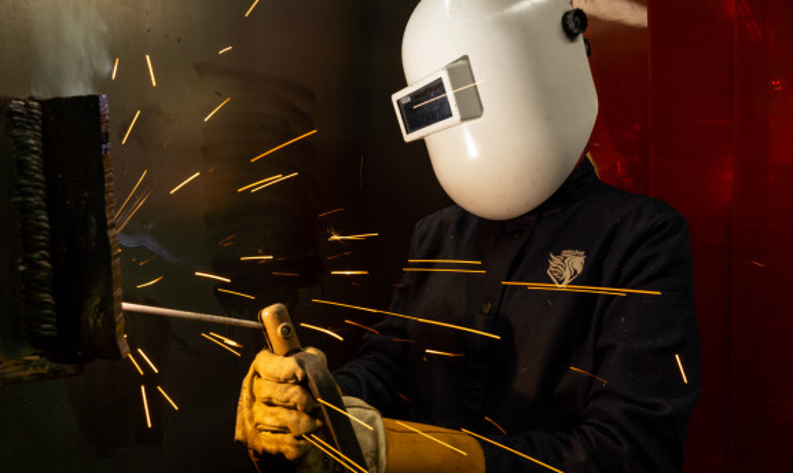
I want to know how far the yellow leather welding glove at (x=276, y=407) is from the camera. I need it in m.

0.798m.

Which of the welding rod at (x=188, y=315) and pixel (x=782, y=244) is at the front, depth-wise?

The welding rod at (x=188, y=315).

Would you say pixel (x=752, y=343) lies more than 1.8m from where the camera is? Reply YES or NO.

NO.

